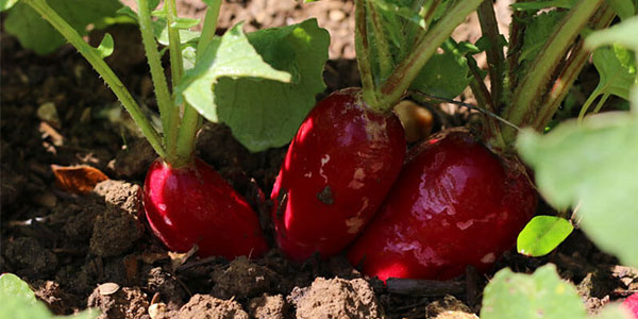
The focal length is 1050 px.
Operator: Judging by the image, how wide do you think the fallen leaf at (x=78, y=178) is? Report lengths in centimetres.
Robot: Roughly 0.8 cm
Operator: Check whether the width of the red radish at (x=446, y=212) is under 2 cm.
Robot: Nope
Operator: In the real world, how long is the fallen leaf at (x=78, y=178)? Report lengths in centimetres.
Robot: Roughly 1.6 cm
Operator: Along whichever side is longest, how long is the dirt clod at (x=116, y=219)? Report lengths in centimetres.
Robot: Roughly 2.0 cm
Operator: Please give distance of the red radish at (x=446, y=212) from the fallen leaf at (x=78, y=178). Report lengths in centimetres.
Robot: Roughly 11.2 cm
